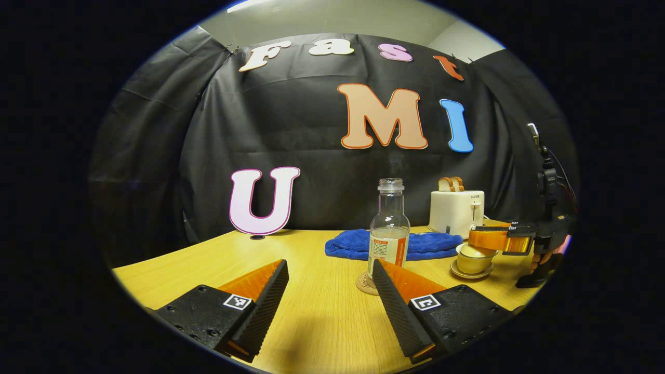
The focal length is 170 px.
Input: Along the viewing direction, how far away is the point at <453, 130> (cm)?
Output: 54.5 cm
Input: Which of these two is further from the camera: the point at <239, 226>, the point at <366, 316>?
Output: the point at <239, 226>
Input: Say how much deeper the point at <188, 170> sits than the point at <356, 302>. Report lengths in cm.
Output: 49.7 cm
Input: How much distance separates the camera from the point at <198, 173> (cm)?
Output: 67.5 cm
